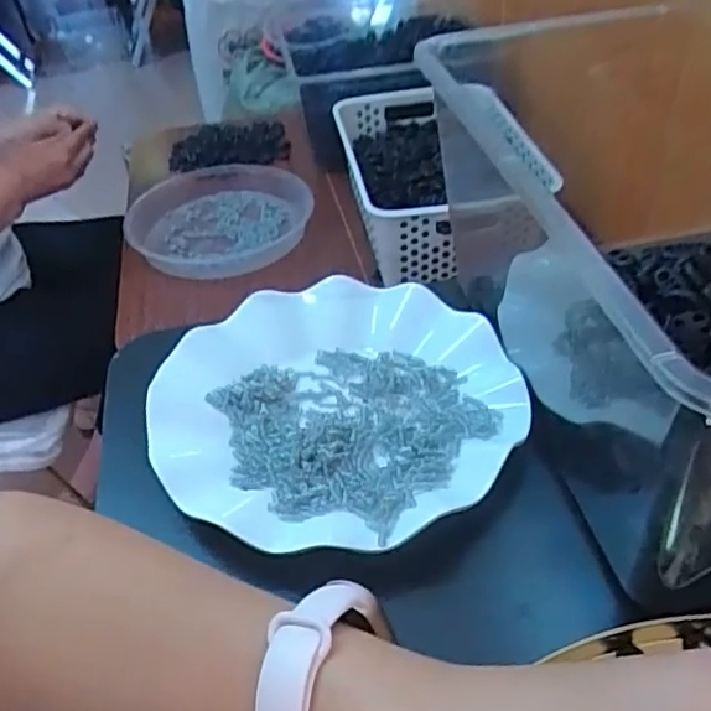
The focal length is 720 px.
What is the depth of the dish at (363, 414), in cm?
37.4
